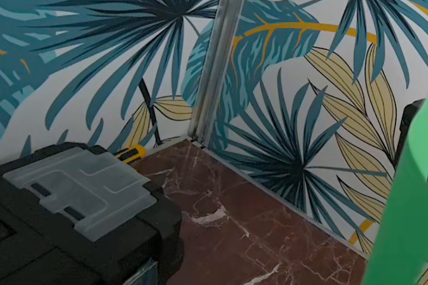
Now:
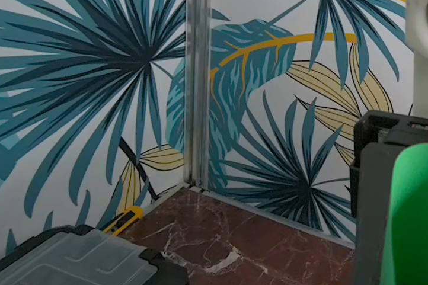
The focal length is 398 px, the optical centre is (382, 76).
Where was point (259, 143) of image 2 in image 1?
[265, 115]
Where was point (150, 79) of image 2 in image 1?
[180, 32]
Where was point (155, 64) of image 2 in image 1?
[186, 19]
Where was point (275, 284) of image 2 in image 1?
[253, 248]
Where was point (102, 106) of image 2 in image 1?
[132, 45]
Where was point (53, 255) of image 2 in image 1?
[69, 164]
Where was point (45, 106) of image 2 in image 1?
[84, 32]
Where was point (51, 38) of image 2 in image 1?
out of view
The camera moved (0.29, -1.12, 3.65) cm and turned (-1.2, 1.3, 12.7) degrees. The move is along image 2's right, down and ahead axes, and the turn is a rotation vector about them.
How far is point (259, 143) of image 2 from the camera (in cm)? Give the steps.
Match in image 1: (265, 115)
Lens distortion: small, but non-square pixels can throw off triangulation
Depth by eye ≈ 85.7 cm
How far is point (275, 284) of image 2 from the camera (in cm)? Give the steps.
Match in image 1: (253, 248)
Lens distortion: small, but non-square pixels can throw off triangulation
Depth by eye ≈ 66.8 cm
